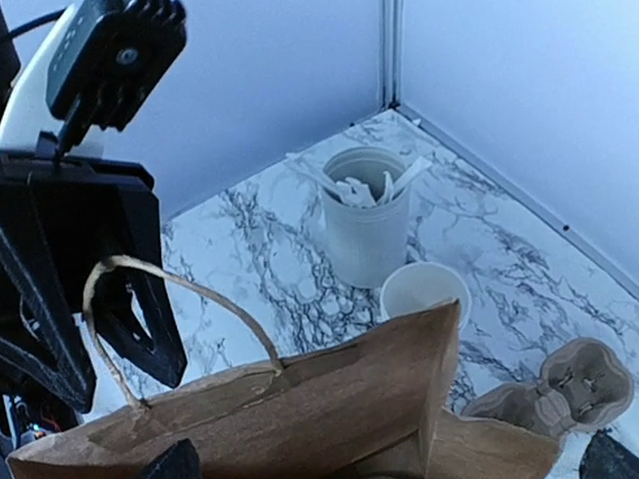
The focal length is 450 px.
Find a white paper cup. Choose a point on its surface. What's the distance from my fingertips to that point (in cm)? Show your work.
Where the fingertips would meet: at (392, 470), depth ≈ 9.4 cm
White paper cup: at (417, 287), depth ≈ 47.9 cm
Ahead = object depth - fingertip depth = 47.9 - 9.4 = 38.5 cm
Right of the fingertips ≈ 3.1 cm
Down from the fingertips ≈ -0.5 cm
Total distance = √(ahead² + right² + down²) = √(38.5² + 3.1² + (-0.5)²) = 38.6 cm
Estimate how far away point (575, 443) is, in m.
0.456
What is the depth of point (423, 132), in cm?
80.3
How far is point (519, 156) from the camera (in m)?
0.696
